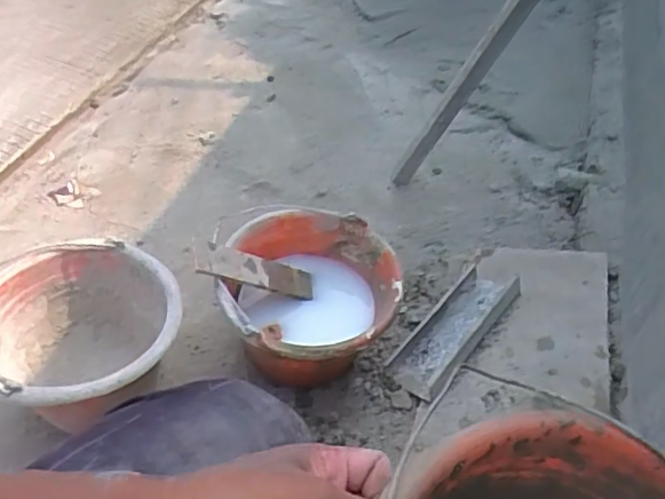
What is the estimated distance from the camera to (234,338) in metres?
0.939

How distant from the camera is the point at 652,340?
820mm

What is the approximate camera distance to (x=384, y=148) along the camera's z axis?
1341 millimetres

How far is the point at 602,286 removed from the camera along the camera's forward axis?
0.989 meters

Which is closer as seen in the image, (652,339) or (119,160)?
(652,339)

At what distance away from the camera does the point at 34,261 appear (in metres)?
0.837

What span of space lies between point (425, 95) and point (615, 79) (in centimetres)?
40.2

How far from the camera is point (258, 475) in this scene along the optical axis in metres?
0.289

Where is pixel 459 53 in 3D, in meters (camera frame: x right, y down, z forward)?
(0.299, -0.464, 1.561)

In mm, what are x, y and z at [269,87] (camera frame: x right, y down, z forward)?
(-141, -361, 1450)

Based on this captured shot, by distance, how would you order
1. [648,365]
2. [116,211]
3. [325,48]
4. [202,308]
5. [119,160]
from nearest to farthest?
[648,365], [202,308], [116,211], [119,160], [325,48]

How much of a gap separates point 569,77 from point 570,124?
6.49 inches

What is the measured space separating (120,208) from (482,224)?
0.644 metres

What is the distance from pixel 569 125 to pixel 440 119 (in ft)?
1.502

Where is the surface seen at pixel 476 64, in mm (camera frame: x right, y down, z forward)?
(232, -298, 1068)

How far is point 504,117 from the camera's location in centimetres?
142.3

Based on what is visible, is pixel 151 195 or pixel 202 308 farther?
pixel 151 195

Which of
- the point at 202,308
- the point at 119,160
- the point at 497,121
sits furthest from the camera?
the point at 497,121

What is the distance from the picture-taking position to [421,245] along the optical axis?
1126 mm

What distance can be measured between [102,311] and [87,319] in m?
0.027

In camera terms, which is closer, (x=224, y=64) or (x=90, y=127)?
(x=90, y=127)

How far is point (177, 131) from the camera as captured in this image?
127.9 centimetres

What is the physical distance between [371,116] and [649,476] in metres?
1.158
